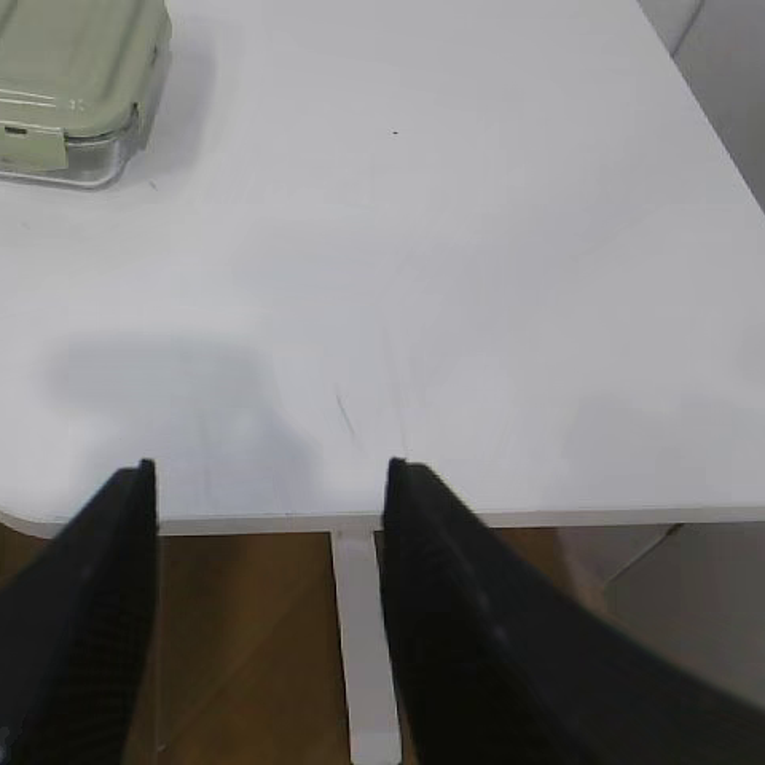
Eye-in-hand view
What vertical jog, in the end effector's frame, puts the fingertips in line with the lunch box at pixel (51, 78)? 3.6 centimetres up.
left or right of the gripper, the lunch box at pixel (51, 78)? Left.
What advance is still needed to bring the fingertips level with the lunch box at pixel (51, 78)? About 31.5 centimetres.
